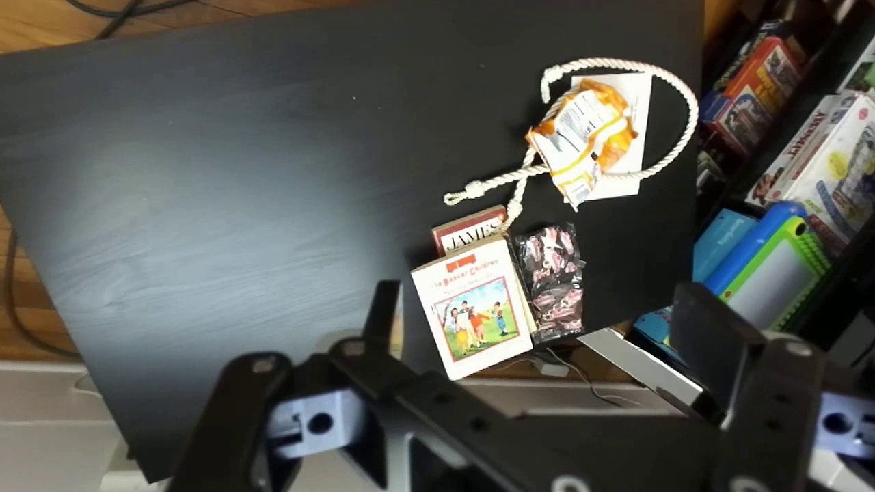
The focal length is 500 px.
**Question:** The shiny dark packet located at column 550, row 257 width in mm? Just the number.
**Answer:** 94

**Question:** Checking: how far is the white-covered book located at column 478, row 313 from the shiny dark packet located at column 550, row 257 in mm? Just the number.
**Answer:** 137

**Question:** Find the distance between the shiny dark packet located at column 550, row 257 and the camera. Measure in mm. Just the number.
**Answer:** 738

**Question:** Need depth of the white-covered book located at column 478, row 313 from the camera. Measure in mm. Just the number.
**Answer:** 712

